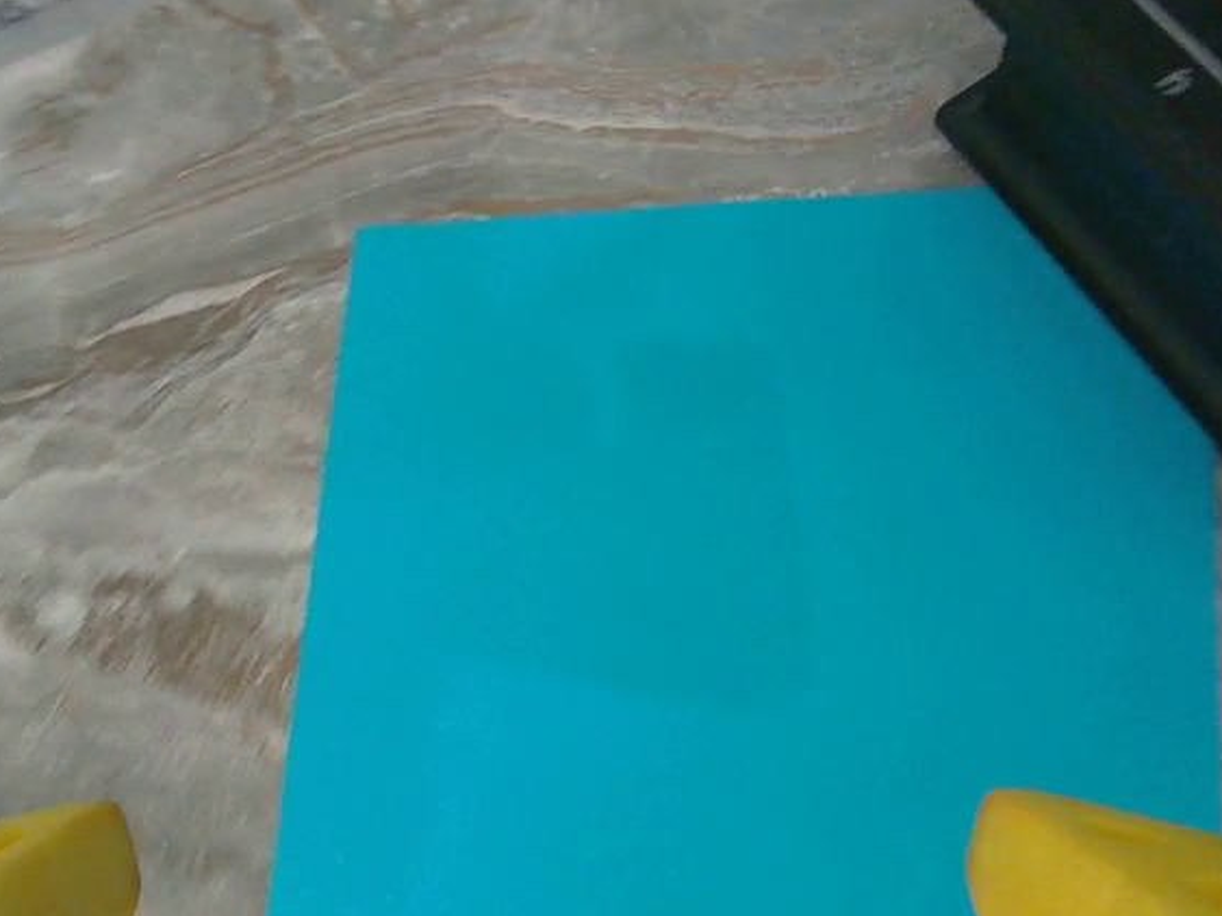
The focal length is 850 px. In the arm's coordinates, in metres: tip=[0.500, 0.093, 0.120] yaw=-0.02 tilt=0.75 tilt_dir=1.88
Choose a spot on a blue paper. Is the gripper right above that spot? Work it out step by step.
Blue paper: pixel (756, 532)
Where the gripper would land: (683, 788)
Error right in the picture ≈ 0.020 m
Error up in the picture ≈ 0.053 m
Picture right, in the arm's axes = (cos(yaw), sin(yaw)) = (cos(-0.02), sin(-0.02)) = (1.000, -0.020)
Picture up, in the arm's axes = (-sin(yaw), cos(yaw)) = (0.020, 1.000)
Move = error right × picture right + error up × picture up = 0.020 × (1.000, -0.020) + 0.053 × (0.020, 1.000) = (0.021, 0.053) m
Goal = tip + move = (0.500, 0.093) + (0.021, 0.053) = (0.521, 0.146) m
Length of the move = √(0.021² + 0.053²) = 0.057 m
Lined up (within 0.02 m)? 0.057 ≥ 0.02, so no
